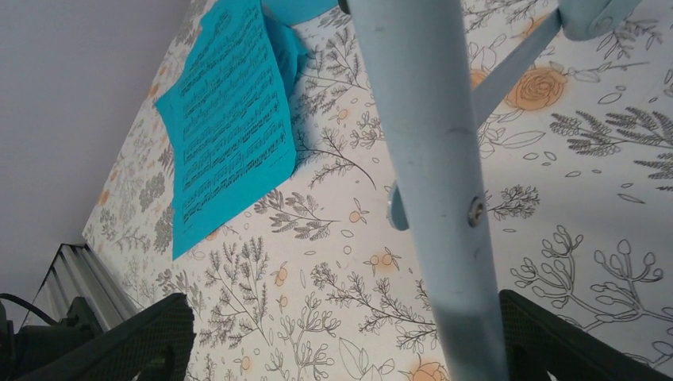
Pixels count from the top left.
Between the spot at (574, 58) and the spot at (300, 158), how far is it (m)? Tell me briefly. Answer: They're about 0.196 m apart.
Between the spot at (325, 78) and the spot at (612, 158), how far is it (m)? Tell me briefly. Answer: They're about 0.221 m apart.
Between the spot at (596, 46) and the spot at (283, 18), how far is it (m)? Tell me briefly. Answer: They're about 0.295 m apart.
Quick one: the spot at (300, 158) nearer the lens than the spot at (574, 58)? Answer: no
